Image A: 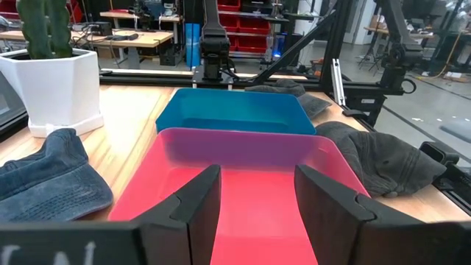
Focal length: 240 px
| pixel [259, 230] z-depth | 28.4 cm. |
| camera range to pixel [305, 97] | 66.5 cm. |
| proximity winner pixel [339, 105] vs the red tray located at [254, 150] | The red tray located at [254, 150]. |
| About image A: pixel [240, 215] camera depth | 30.2 cm. |
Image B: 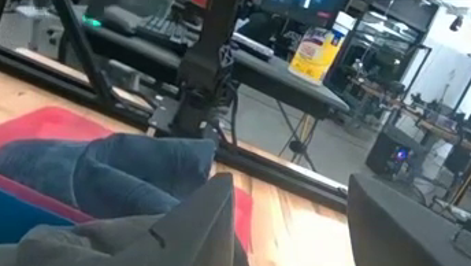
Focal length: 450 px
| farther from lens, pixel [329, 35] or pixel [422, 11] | Pixel [422, 11]. |
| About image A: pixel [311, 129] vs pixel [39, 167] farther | Pixel [311, 129]. |
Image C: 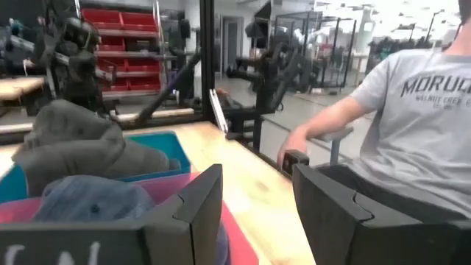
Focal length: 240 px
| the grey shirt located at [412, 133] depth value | 58.1 cm. |
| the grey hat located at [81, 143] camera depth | 32.6 cm. |
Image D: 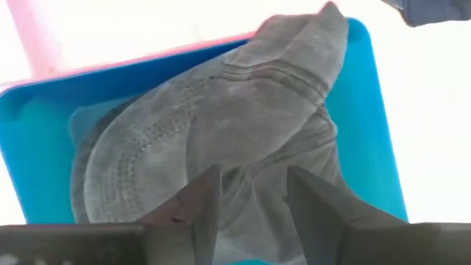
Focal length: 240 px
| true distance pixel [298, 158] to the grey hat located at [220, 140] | 5.2 cm. |
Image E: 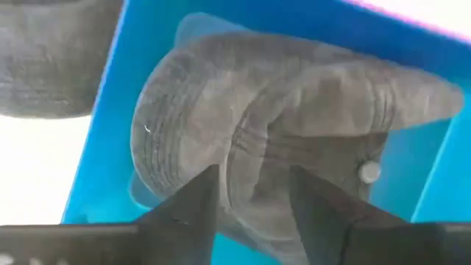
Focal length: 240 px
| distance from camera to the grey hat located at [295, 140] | 15.1 cm. |
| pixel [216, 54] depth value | 15.6 cm. |
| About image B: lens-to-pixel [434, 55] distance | 446.7 cm. |
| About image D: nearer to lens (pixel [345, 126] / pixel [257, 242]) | Pixel [257, 242]. |
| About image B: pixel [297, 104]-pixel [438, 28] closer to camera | Pixel [297, 104]. |
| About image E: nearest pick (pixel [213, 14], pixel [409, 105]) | Pixel [409, 105]. |
